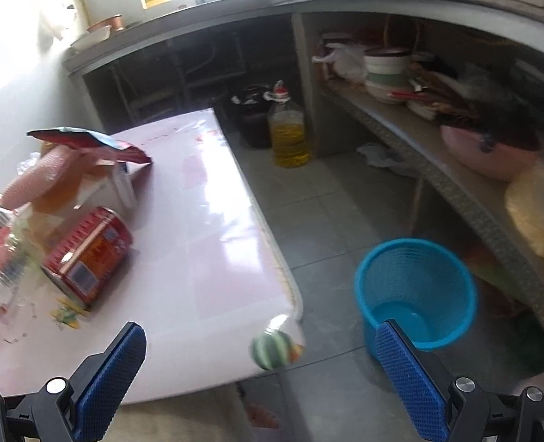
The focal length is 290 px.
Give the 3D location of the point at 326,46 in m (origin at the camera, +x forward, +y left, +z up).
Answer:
(0.928, -0.211, 0.673)

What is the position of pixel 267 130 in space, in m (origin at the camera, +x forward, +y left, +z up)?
(1.311, 0.020, 0.432)

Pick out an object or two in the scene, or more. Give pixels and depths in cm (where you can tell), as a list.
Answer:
- oil bottle (290, 128): 117.6 cm
- red can (89, 255): 23.4 cm
- blue mesh basket (417, 292)

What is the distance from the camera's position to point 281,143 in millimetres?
1219

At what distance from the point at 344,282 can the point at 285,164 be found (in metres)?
0.652

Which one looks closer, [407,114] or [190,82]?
[407,114]

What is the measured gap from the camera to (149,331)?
9.41 inches

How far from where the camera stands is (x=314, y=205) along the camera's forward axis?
1.039m

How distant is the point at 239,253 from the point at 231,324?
83 millimetres

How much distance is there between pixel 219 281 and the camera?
271 millimetres

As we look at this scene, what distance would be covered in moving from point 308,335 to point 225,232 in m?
0.481

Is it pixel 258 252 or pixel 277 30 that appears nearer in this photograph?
pixel 258 252

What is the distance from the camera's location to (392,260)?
2.010ft

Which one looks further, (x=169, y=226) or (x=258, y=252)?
(x=169, y=226)

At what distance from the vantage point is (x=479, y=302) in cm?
60.8

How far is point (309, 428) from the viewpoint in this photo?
0.510m

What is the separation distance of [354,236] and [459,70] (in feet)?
2.596

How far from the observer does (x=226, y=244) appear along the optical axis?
0.307 meters
